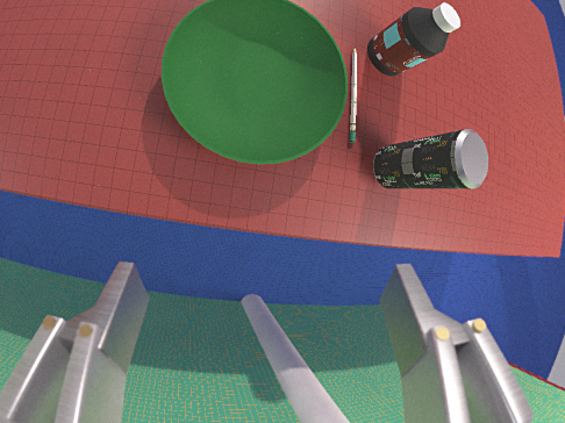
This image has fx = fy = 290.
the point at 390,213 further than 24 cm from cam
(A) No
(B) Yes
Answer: (B)
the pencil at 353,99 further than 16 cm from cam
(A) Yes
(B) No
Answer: (A)
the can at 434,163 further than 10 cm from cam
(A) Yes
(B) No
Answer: (A)
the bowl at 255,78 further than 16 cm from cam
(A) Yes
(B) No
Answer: (A)
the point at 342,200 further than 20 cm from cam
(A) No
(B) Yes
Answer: (B)
